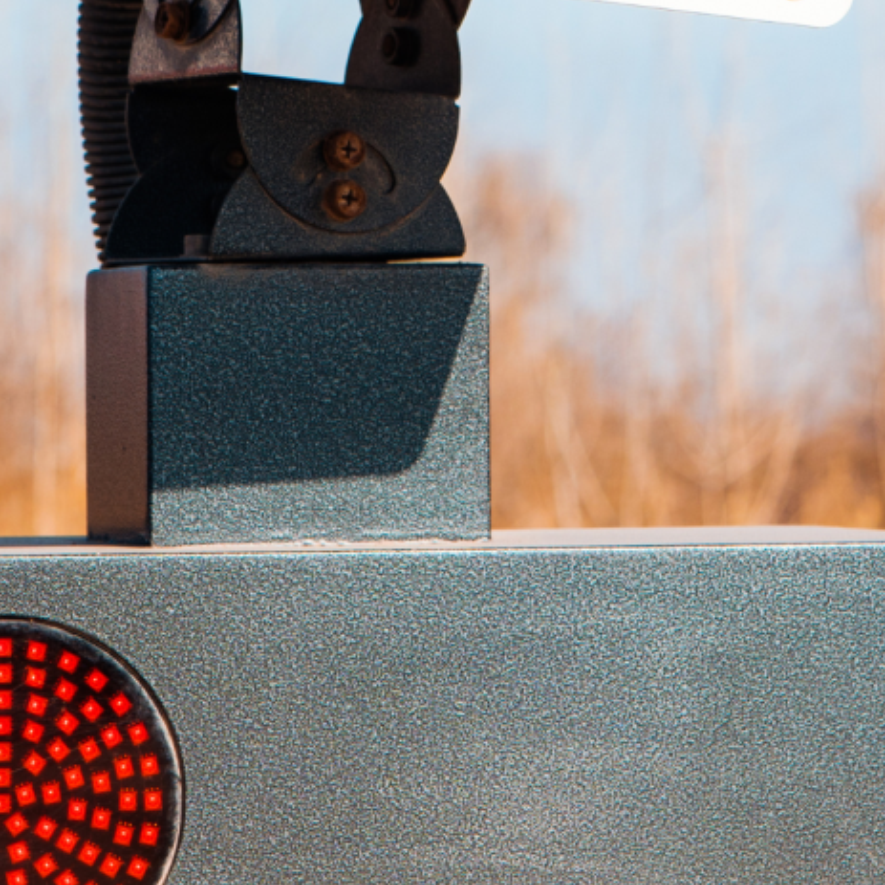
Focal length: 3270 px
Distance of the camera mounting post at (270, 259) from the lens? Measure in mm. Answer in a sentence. The camera is 1068mm from the camera mounting post at (270, 259).
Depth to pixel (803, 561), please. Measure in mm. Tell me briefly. Depth: 1030mm.
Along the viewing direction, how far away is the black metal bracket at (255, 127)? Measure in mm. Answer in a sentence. It's roughly 1074mm from the lens.
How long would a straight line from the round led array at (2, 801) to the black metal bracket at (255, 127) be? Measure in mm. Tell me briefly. Around 233mm, point to point.
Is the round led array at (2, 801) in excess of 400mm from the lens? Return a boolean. true
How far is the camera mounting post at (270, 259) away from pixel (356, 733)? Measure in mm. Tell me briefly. About 160mm apart.
